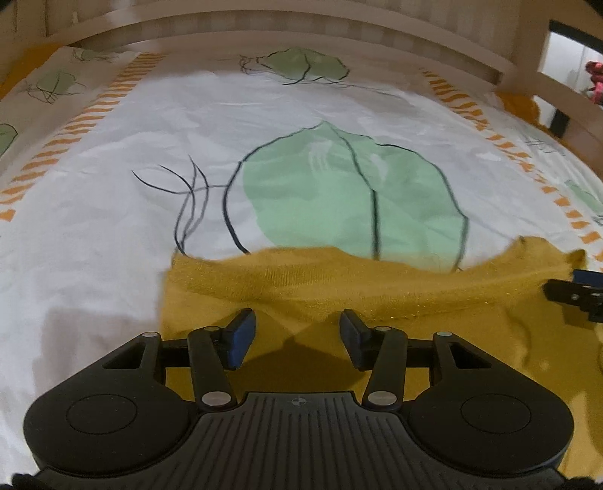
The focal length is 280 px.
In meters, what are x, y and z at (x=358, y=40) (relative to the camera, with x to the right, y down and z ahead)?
(0.208, -0.732, 0.745)

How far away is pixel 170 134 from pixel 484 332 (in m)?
0.408

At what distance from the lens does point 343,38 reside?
2.407 feet

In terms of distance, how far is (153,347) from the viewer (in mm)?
83

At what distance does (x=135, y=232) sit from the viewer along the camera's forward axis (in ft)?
0.695

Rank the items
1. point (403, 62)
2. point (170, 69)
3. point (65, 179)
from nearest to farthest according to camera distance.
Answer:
1. point (65, 179)
2. point (170, 69)
3. point (403, 62)

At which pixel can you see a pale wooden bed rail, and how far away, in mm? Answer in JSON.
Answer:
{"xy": [301, 34], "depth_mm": 711}

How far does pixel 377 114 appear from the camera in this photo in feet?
1.413

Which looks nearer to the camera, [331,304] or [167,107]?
[331,304]

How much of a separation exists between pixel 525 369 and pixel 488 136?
0.565 meters

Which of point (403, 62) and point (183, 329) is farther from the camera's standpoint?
point (403, 62)

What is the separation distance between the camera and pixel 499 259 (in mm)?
209

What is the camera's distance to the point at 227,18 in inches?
25.92

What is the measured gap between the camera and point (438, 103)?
59.3 centimetres

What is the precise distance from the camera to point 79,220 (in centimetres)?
21.0

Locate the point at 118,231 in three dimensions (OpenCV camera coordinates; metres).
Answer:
(-0.157, -0.019, 0.209)

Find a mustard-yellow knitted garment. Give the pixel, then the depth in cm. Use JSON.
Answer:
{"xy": [301, 279], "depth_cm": 18.3}

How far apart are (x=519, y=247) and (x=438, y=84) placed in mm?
686

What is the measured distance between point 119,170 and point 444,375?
0.344 m
